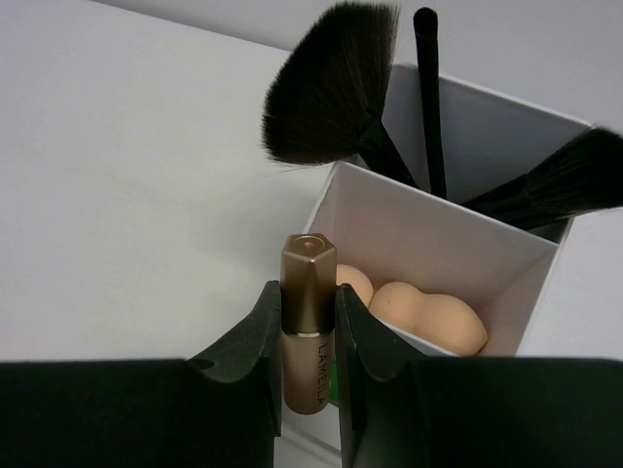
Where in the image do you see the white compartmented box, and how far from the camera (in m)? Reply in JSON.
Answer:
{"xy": [428, 235], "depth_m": 0.175}

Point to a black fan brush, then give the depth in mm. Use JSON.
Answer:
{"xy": [331, 88], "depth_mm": 138}

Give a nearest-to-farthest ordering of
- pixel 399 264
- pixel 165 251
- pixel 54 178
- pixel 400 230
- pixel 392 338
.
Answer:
pixel 392 338, pixel 400 230, pixel 399 264, pixel 165 251, pixel 54 178

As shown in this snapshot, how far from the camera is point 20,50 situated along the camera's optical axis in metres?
0.377

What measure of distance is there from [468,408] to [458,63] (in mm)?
381

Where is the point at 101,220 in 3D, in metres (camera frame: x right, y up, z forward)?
(-0.157, 0.013, 0.274)

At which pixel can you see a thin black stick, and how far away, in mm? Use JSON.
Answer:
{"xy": [427, 97], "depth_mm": 166}

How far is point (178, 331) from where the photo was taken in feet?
0.768

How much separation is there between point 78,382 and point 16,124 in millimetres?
389

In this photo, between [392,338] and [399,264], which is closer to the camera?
[392,338]

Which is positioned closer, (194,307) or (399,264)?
(399,264)

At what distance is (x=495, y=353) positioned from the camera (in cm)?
15.9

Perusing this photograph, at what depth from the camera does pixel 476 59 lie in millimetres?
344

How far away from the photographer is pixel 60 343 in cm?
22.6

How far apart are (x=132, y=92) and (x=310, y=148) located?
290 mm

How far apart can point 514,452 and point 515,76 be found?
0.389m

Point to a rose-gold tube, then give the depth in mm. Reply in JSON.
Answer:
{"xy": [309, 323], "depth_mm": 132}

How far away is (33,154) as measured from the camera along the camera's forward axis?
305 millimetres

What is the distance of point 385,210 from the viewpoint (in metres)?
0.173

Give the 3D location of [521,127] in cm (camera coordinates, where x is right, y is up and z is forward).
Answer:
(8.8, 4.8, 16.5)

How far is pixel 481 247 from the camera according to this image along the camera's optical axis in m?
0.165
